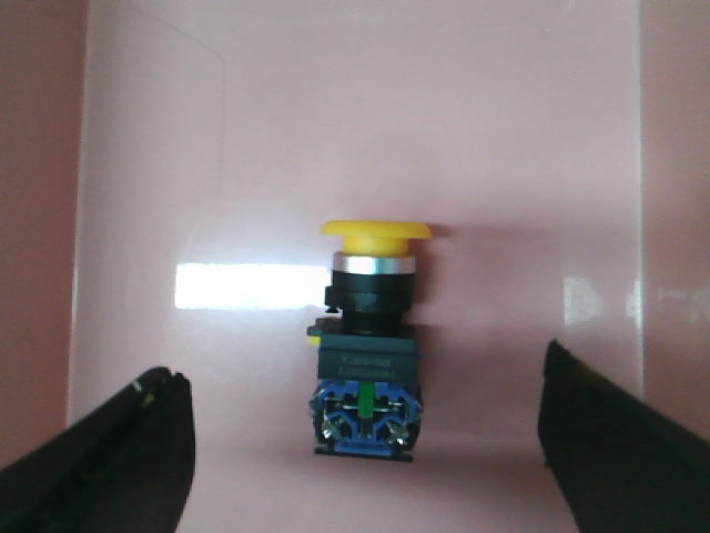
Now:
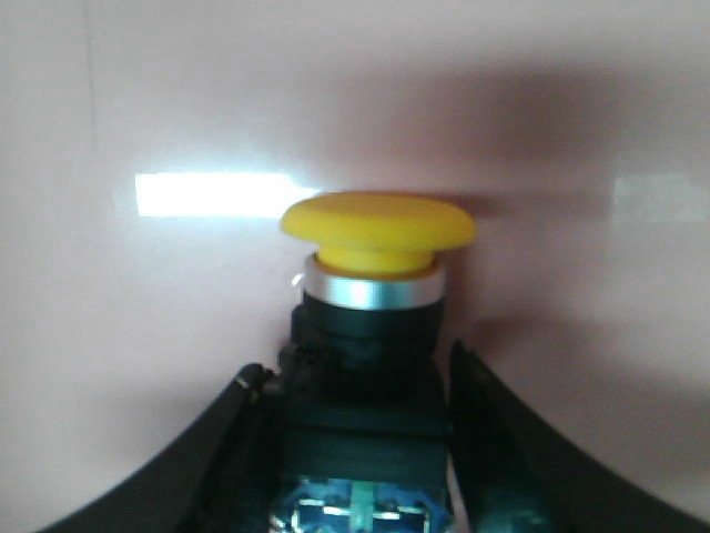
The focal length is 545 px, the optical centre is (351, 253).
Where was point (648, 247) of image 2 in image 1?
[543, 257]
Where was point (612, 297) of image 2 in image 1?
[524, 288]
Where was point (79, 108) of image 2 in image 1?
[211, 174]
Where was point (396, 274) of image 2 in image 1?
[386, 254]
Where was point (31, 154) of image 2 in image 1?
[180, 200]
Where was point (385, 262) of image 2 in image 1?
[380, 245]
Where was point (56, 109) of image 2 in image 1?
[197, 175]
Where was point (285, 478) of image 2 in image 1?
on the gripper
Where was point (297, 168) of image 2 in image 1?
[335, 209]
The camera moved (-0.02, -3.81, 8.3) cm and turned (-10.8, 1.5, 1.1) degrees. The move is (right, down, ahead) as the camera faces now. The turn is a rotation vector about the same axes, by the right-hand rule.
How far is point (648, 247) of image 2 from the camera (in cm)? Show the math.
Same point in image 1: (543, 257)
Lens distortion: small
Without the rotation = (543, 257) rotated by (10.8, -1.5, -1.1) degrees = (529, 150)
Shift in x = 529 - 648 = -119 px
Pixels from centre = 529 - 351 = 178 px
Depth = (focal length * move right - pixels from centre * move ahead) / shift = (545 * (-0.02) - 178 * 8.3) / (-119) = (-10.9 - 1477.4) / (-119) = -1488.3 / (-119) = 12.5 cm
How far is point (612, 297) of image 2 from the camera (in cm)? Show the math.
Same point in image 1: (524, 288)
Lens distortion: small
Without the rotation = (524, 288) rotated by (10.8, -1.5, -1.1) degrees = (509, 182)
Shift in y = 182 - 297 = -115 px
Pixels from centre = 182 - 253 = -71 px
Depth = (focal length * move down - pixels from centre * move ahead) / shift = (545 * (-3.81) - (-71) * 8.3) / (-115) = (-2076.45 - (-589.3)) / (-115) = -1487.15 / (-115) = 12.9 cm
